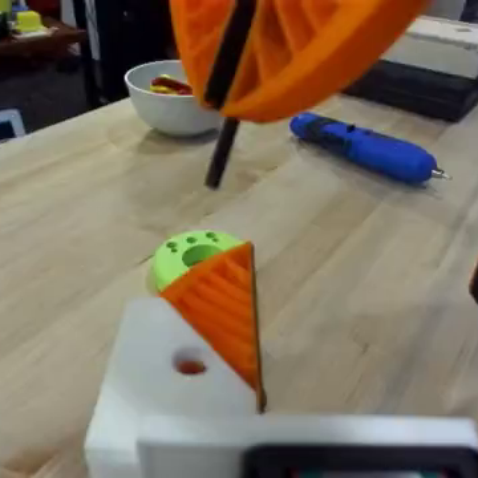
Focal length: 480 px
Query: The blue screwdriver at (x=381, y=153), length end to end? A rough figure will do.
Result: About 9 inches.
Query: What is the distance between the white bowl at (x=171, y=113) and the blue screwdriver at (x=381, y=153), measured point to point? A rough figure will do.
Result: Roughly 10 inches.
